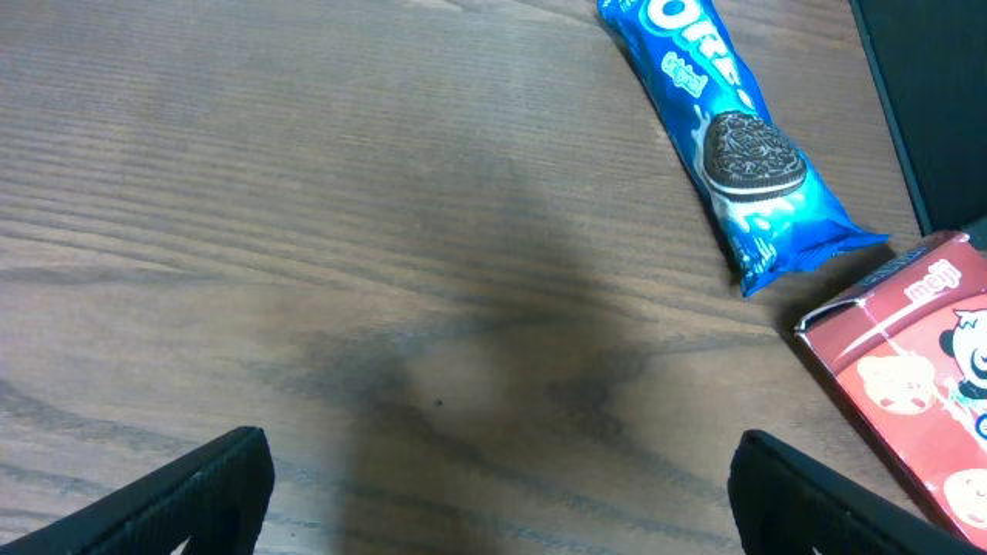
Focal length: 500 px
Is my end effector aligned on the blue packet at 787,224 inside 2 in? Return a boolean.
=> False
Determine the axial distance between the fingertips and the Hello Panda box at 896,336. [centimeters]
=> 7.8 cm
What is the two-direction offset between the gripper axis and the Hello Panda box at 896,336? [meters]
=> Right by 0.142 m, then down by 0.024 m
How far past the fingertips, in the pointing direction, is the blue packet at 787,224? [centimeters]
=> 11.6 cm
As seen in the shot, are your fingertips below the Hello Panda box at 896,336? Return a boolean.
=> True
